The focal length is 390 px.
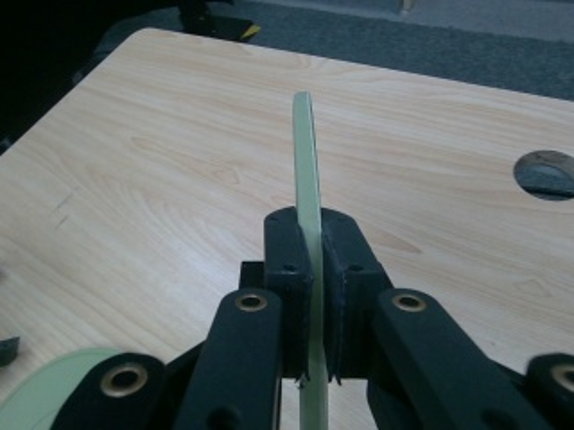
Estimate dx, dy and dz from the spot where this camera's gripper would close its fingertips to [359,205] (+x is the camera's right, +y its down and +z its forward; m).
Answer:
(0.055, -0.015, 0.212)

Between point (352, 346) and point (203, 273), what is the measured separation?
25.3cm

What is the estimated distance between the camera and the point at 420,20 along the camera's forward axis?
136.9 cm

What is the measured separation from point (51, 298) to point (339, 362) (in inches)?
13.31

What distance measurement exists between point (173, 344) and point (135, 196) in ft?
0.528

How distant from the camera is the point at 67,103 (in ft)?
1.621

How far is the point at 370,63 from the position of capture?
51.16 inches

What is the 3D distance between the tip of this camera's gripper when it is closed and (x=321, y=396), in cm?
4.3

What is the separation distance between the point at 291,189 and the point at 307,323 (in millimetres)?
271

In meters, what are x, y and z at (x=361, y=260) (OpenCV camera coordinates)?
(0.015, 0.010, 0.082)

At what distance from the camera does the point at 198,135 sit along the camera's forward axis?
0.411 m

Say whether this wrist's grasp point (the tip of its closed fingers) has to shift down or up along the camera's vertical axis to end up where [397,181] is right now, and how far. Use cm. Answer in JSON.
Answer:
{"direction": "up", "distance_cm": 3.4}

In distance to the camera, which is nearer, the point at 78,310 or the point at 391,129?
the point at 78,310

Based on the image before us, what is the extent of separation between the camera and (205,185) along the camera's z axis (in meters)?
0.370

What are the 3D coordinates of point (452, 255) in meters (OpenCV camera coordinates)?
(0.120, 0.029, 0.287)

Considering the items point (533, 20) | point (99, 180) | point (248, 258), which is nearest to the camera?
point (248, 258)

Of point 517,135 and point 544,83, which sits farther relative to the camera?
point 544,83

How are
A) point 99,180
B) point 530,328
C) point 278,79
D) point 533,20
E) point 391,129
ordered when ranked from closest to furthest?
point 530,328 → point 391,129 → point 99,180 → point 278,79 → point 533,20

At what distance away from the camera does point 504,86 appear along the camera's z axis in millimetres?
1129

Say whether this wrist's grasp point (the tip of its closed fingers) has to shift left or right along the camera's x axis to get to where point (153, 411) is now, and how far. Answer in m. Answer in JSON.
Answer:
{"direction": "left", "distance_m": 0.022}

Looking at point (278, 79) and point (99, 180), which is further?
point (278, 79)

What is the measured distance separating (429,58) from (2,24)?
1.317 m

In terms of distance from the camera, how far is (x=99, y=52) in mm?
1490

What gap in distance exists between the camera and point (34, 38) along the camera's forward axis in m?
1.224

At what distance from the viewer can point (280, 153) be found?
373 millimetres

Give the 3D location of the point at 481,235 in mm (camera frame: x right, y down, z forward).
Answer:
(143, 15, 291)

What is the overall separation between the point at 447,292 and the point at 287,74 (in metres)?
0.288
